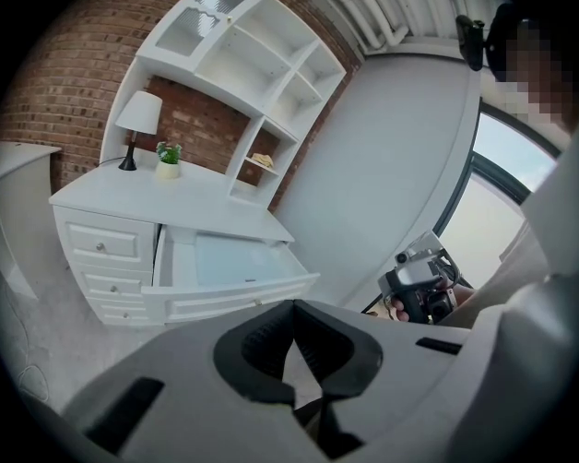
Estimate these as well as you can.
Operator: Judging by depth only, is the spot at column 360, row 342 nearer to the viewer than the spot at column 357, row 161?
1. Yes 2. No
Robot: 1
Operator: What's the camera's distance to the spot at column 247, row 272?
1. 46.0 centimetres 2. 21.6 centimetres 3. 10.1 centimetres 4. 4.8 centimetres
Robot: 1
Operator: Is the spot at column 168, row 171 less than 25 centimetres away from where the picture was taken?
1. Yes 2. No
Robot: 2
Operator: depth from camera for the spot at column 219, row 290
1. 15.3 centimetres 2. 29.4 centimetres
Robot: 2
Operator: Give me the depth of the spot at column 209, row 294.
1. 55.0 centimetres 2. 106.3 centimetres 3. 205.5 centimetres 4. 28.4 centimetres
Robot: 4
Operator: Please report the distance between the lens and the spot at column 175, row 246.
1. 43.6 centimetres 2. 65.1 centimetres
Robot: 1
